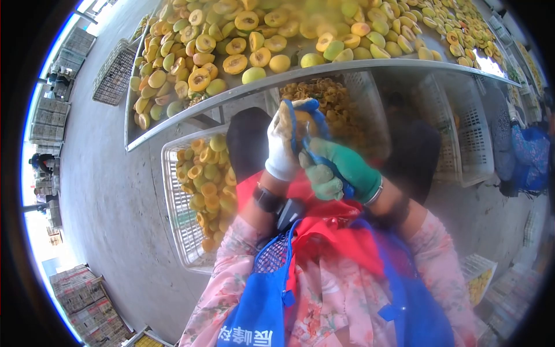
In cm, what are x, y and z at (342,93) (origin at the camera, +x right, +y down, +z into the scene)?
(22.4, -35.7, 70.2)

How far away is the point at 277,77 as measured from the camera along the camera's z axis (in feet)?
1.125

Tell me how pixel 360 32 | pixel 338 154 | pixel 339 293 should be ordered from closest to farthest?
pixel 339 293 < pixel 338 154 < pixel 360 32

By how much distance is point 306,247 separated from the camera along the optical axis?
0.788 ft

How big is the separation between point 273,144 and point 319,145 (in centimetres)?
7.9

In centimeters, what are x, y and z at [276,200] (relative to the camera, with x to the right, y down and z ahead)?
(-2.7, 4.6, 32.4)

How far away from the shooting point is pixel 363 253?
0.666 ft

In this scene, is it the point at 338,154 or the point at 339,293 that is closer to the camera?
the point at 339,293

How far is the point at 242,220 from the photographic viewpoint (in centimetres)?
32.3

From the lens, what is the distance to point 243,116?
395 mm

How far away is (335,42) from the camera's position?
32.5 centimetres

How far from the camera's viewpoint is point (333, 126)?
623 millimetres

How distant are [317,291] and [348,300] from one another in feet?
0.129

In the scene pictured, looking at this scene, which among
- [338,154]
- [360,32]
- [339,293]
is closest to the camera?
[339,293]

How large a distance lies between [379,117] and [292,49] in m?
0.342

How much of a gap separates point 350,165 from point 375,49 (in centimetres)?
33.4

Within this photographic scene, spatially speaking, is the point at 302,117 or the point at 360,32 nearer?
the point at 302,117

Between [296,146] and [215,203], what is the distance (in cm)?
48.7

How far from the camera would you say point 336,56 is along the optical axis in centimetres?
34.0

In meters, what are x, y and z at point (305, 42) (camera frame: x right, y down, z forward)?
(0.040, -0.376, 0.401)

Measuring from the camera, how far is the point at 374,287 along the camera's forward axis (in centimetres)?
16.0

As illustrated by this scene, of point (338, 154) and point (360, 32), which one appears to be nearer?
point (338, 154)

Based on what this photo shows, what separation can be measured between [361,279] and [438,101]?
2.571 feet
